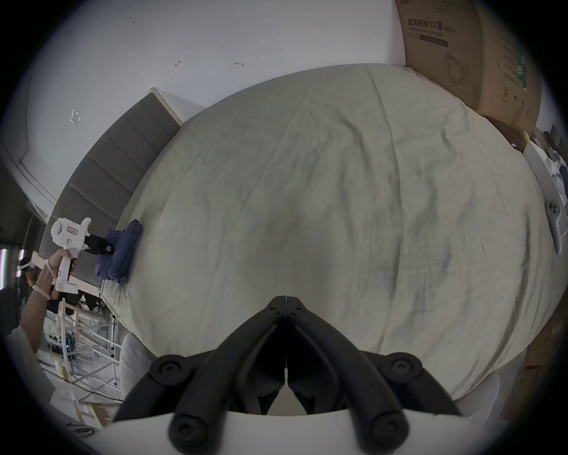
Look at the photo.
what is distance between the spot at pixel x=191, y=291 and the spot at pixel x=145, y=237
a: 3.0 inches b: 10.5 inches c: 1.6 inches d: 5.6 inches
b: 10.5 inches
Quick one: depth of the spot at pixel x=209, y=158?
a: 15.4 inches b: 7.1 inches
a: 15.4 inches
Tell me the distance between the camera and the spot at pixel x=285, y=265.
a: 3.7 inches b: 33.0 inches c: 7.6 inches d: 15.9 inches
c: 7.6 inches
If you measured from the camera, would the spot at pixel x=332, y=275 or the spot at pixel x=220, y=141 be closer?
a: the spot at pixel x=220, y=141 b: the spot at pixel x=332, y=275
b: the spot at pixel x=332, y=275
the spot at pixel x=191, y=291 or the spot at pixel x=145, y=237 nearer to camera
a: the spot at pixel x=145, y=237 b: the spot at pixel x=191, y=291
b: the spot at pixel x=191, y=291
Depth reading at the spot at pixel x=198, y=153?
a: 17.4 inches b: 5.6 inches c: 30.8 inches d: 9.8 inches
a: 17.4 inches
